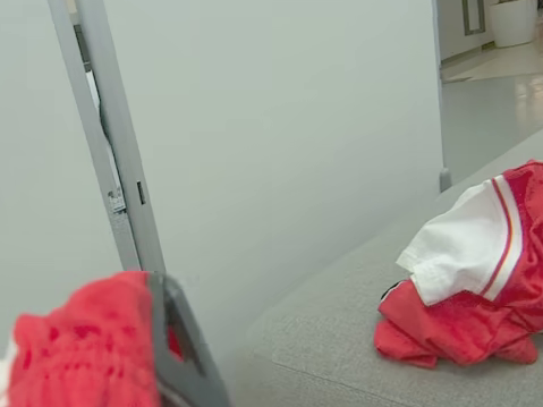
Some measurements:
| pixel (x=162, y=180) depth | 0.878 m |
| pixel (x=240, y=86) distance from viewpoint | 0.998 m |
| pixel (x=263, y=208) distance to camera | 1.064 m |
| pixel (x=20, y=245) distance from lens | 0.692 m |
| depth to pixel (x=188, y=232) | 0.925 m |
| pixel (x=92, y=76) camera distance | 0.780 m |
| measured distance pixel (x=162, y=180) to pixel (x=20, y=245) | 0.261 m |
| sensor-to-pixel (x=478, y=13) distance | 4.901 m |
